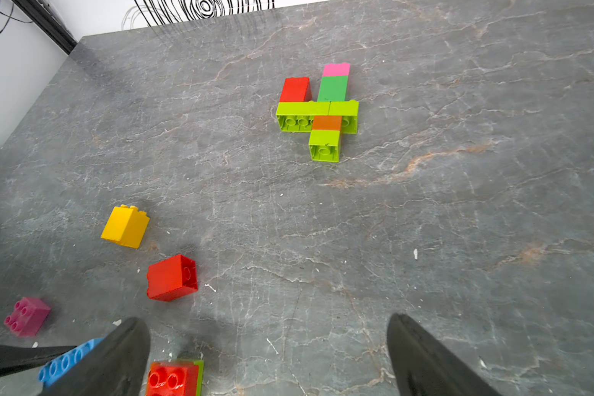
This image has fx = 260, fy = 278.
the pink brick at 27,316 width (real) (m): 0.038
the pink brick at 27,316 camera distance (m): 0.305
